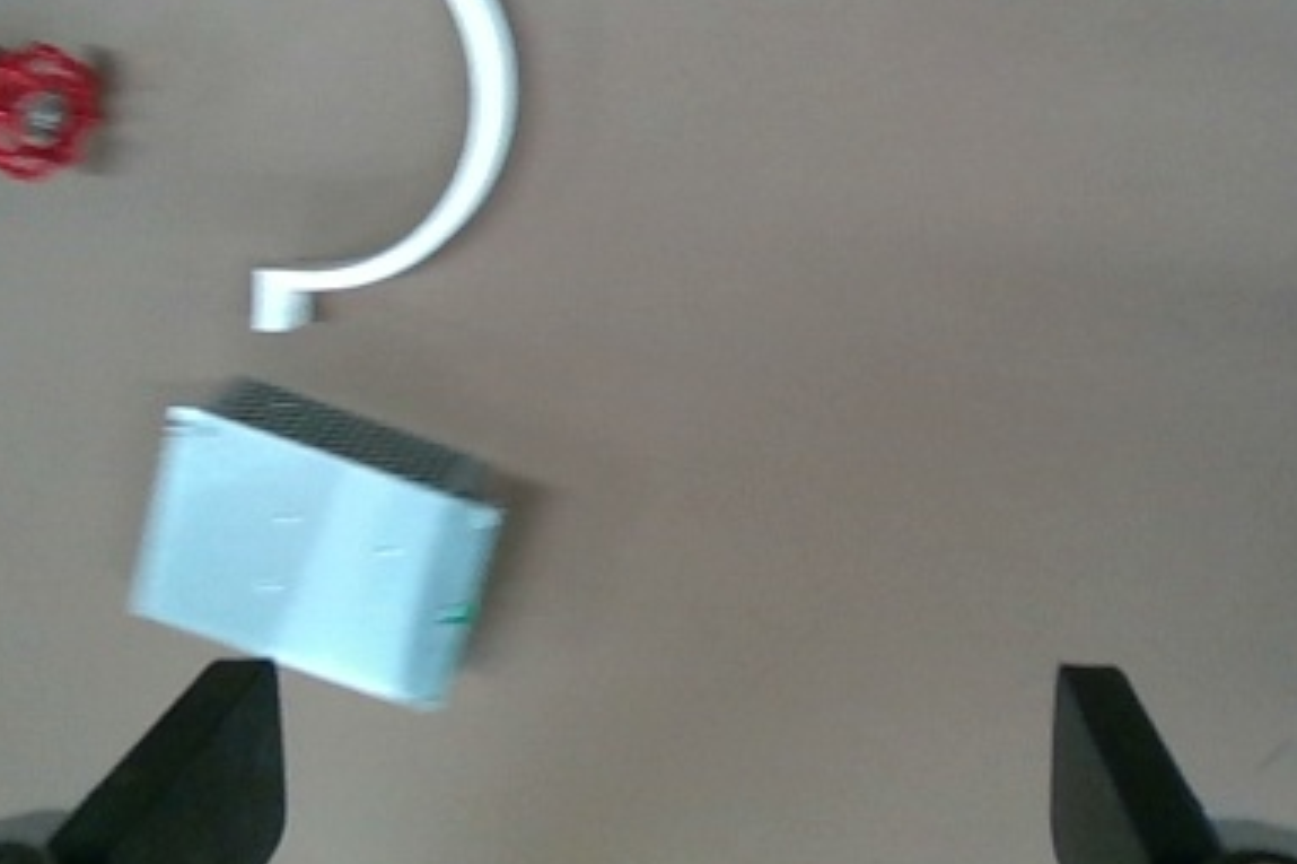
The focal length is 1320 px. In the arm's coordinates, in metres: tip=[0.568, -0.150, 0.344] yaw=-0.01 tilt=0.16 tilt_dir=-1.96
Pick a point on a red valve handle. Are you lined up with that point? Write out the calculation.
Red valve handle: pixel (35, 113)
Going straight down, the gripper lands at: (776, 181)
Offset right in the picture ≈ -0.271 m
Offset up in the picture ≈ 0.036 m
Picture right, in the arm's axes = (cos(yaw), sin(yaw)) = (cos(-0.01), sin(-0.01)) = (1.000, -0.010)
Picture up, in the arm's axes = (-sin(yaw), cos(yaw)) = (0.010, 1.000)
Move = offset right * picture right + offset up * picture up = -0.271 * (1.000, -0.010) + 0.036 * (0.010, 1.000) = (-0.271, 0.039) m
Goal = tip + move = (0.568, -0.150) + (-0.271, 0.039) = (0.297, -0.111) m
Length of the move = sqrt((-0.271)^2 + 0.039^2) = 0.274 m
Lined up (within 0.02 m)? 0.274 >= 0.02, so no
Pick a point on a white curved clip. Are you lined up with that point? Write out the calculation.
White curved clip: pixel (282, 293)
Going straight down, the gripper lands at: (776, 181)
Offset right in the picture ≈ -0.190 m
Offset up in the picture ≈ -0.037 m
Picture right, in the arm's axes = (cos(yaw), sin(yaw)) = (cos(-0.01), sin(-0.01)) = (1.000, -0.010)
Picture up, in the arm's axes = (-sin(yaw), cos(yaw)) = (0.010, 1.000)
Move = offset right * picture right + offset up * picture up = -0.190 * (1.000, -0.010) + (-0.037) * (0.010, 1.000) = (-0.190, -0.035) m
Goal = tip + move = (0.568, -0.150) + (-0.190, -0.035) = (0.378, -0.185) m
Length of the move = sqrt((-0.190)^2 + (-0.035)^2) = 0.193 m
Lined up (within 0.02 m)? 0.193 >= 0.02, so no
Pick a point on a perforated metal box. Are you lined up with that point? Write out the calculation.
Perforated metal box: pixel (320, 537)
Going straight down, the gripper lands at: (776, 181)
Offset right in the picture ≈ -0.182 m
Offset up in the picture ≈ -0.134 m
Picture right, in the arm's axes = (cos(yaw), sin(yaw)) = (cos(-0.01), sin(-0.01)) = (1.000, -0.010)
Picture up, in the arm's axes = (-sin(yaw), cos(yaw)) = (0.010, 1.000)
Move = offset right * picture right + offset up * picture up = -0.182 * (1.000, -0.010) + (-0.134) * (0.010, 1.000) = (-0.183, -0.132) m
Goal = tip + move = (0.568, -0.150) + (-0.183, -0.132) = (0.385, -0.282) m
Length of the move = sqrt((-0.183)^2 + (-0.132)^2) = 0.226 m
Lined up (within 0.02 m)? 0.226 >= 0.02, so no
